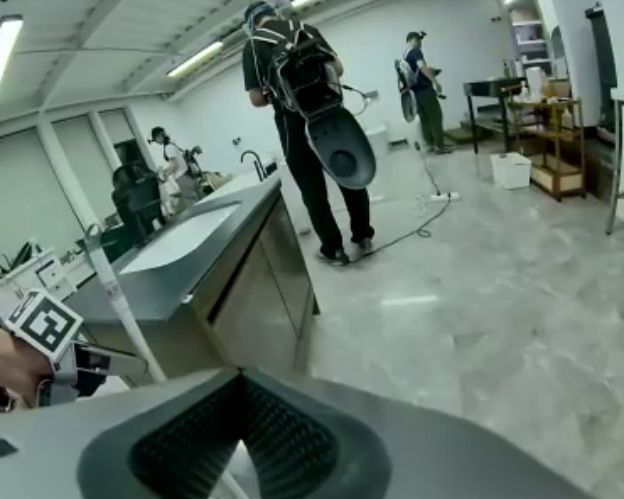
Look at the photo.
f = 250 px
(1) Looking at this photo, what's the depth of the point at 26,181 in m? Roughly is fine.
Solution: Around 2.0 meters
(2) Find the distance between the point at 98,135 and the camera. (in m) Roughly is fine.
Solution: Around 2.9 meters
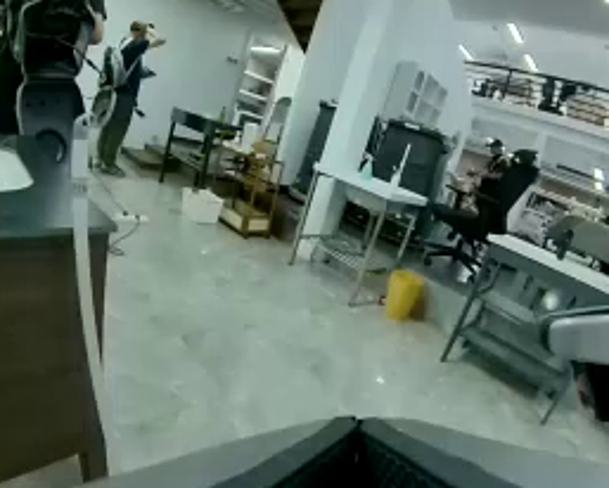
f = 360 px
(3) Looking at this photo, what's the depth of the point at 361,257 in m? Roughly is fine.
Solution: Around 2.5 meters
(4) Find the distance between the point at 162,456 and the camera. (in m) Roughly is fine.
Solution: Around 1.0 meters
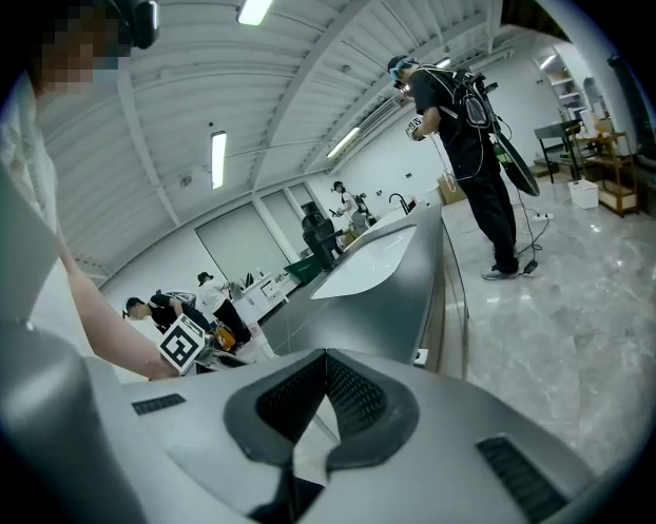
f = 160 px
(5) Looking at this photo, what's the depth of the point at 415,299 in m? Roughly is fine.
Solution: Around 0.2 meters
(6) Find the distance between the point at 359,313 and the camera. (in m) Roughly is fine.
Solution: Around 0.3 meters
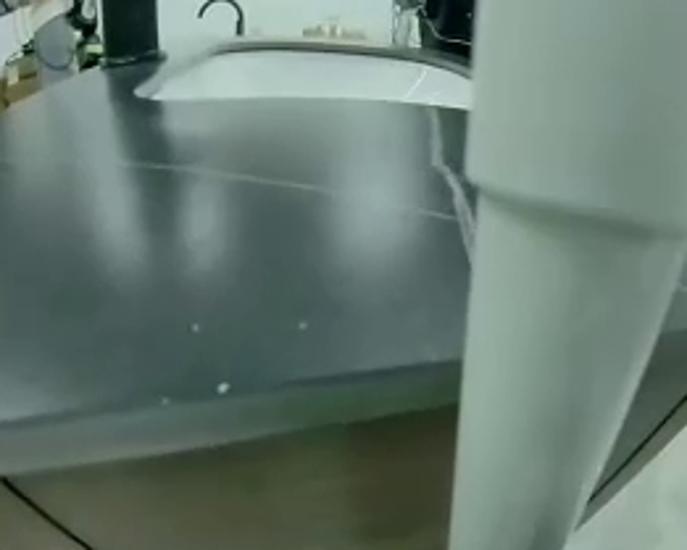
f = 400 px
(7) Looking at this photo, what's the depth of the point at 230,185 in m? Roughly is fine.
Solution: Around 0.1 meters
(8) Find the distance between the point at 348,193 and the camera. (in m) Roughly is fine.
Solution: Around 0.1 meters
